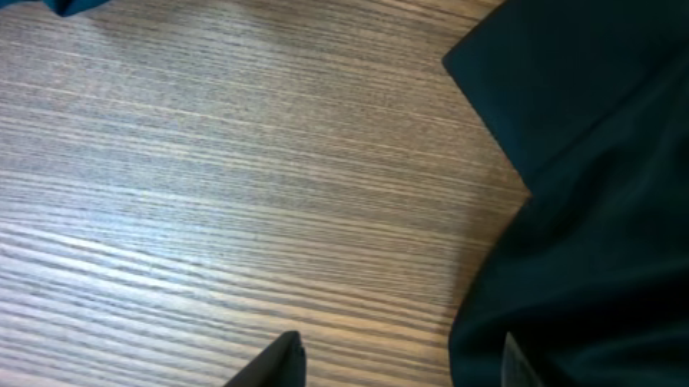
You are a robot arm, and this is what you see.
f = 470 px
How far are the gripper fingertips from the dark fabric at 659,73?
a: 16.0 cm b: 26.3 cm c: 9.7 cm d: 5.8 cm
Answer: a
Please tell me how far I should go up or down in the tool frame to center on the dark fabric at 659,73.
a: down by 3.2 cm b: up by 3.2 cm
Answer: b
